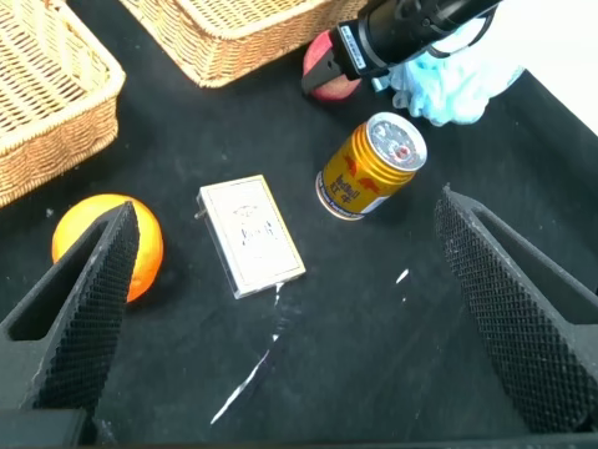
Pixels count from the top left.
the gold can grip opening ... 61 millimeters
the gold can depth value ... 337 millimeters
measured depth of the orange near (82, 213) ... 250 millimeters
the orange near (82, 213) → the gold can near (374, 166) length ... 229 millimeters
